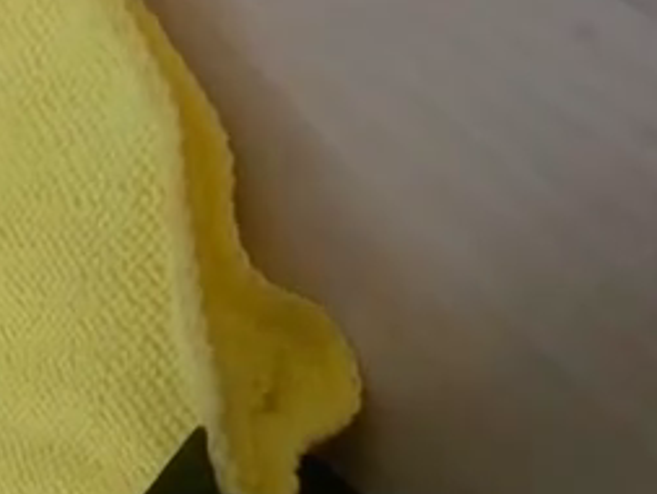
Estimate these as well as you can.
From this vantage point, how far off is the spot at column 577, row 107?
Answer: I'd say 8.0 centimeters.
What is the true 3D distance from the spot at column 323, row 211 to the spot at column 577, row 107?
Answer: It comes to 2.8 centimeters.
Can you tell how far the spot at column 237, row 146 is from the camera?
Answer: That's 9.9 centimeters.
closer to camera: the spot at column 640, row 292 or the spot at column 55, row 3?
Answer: That's the spot at column 640, row 292.
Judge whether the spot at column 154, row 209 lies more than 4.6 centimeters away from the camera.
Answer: yes
